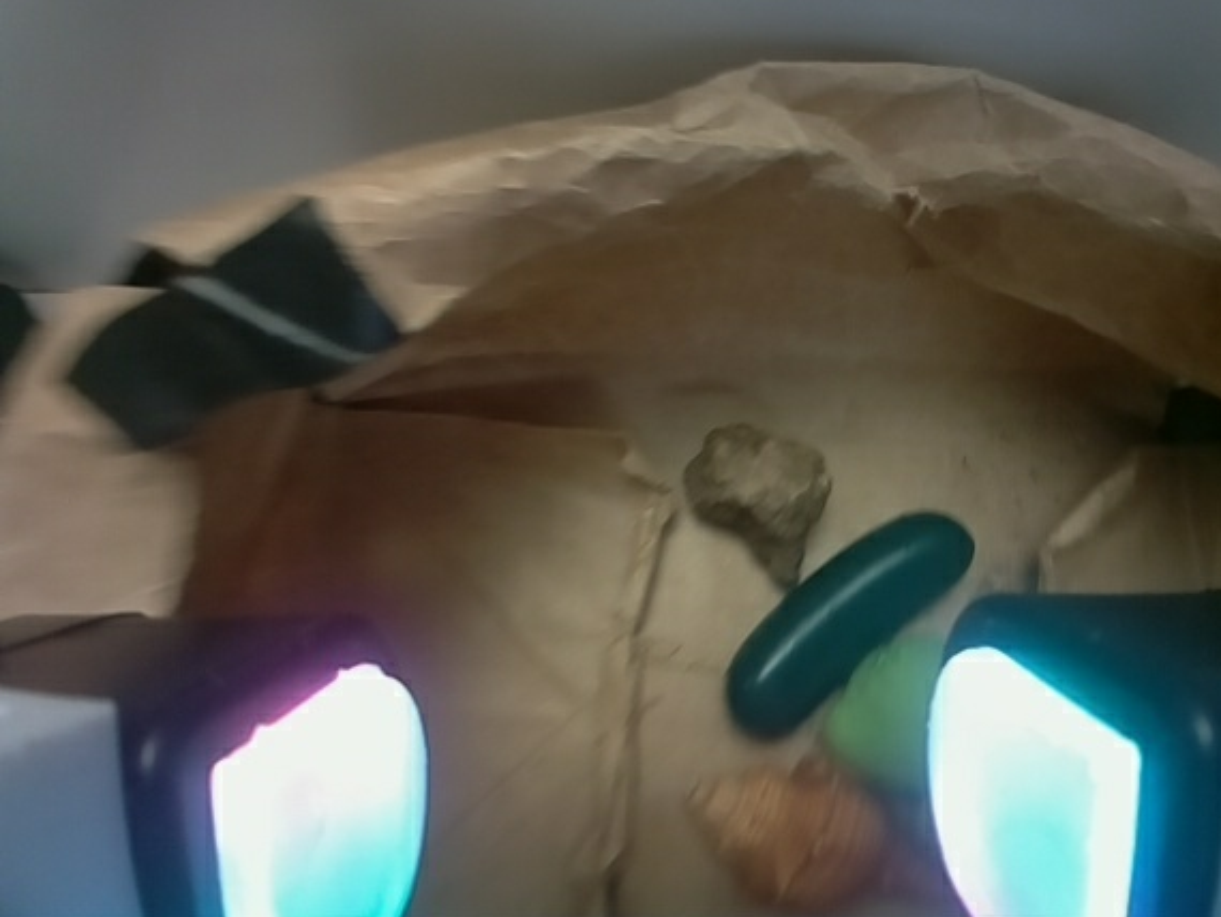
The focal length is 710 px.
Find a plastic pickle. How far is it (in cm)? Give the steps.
Position in the image: (849, 620)
Edge pixels: (731, 714), (952, 517)
Size in the image = sqrt((952 - 731)**2 + (714 - 517)**2) = 296 px
Real size ~ 7.2 cm
Distance = focal length * real size / size in the image = 710 * 7.2 / 296 = 17.3 cm
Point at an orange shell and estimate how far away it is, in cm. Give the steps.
Position in the image: (793, 830)
Edge pixels: (718, 858), (885, 817)
Size in the image = sqrt((885 - 718)**2 + (858 - 817)**2) = 172 px
Real size ~ 3.8 cm
Distance = focal length * real size / size in the image = 710 * 3.8 / 172 = 15.7 cm
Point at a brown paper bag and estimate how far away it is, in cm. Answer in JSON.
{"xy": [898, 172], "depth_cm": 11.7}
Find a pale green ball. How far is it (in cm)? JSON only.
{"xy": [890, 716], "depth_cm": 15.5}
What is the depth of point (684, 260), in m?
0.171
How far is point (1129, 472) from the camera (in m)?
0.166
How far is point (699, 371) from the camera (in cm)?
19.7
